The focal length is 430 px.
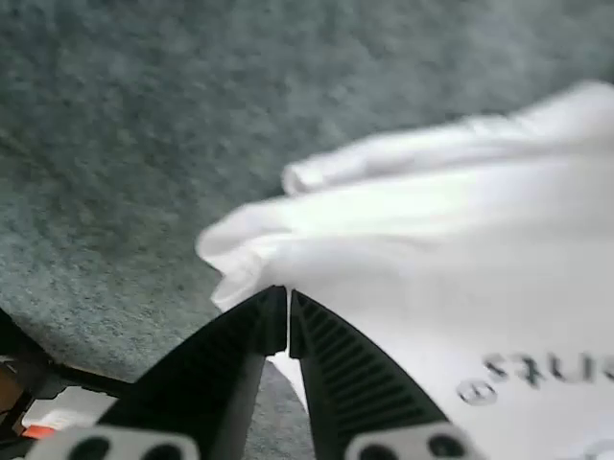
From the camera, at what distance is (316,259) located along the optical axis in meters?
0.136

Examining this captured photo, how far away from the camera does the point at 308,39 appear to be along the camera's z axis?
10.4cm

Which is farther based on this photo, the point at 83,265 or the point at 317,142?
the point at 83,265

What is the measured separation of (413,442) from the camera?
74 mm

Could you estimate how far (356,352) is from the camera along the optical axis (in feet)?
0.338

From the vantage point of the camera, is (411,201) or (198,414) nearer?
(198,414)

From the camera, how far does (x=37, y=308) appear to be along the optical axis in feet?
0.655

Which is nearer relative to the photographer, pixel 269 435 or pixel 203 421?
pixel 203 421

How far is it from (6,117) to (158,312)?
0.093 metres

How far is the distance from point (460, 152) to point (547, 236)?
3.5 centimetres

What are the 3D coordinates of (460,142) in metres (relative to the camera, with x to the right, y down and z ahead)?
(0.036, -0.022, 0.109)

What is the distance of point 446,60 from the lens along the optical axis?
10.2 centimetres

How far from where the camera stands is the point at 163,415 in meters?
0.081

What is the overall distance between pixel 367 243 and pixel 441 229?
2.2 centimetres

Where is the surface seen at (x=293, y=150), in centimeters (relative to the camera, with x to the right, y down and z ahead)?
(-0.7, -2.3, 12.5)

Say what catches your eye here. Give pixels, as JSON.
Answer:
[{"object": "white shirt", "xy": [451, 278]}]

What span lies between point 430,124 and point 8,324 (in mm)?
218

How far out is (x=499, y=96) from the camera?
4.17 inches
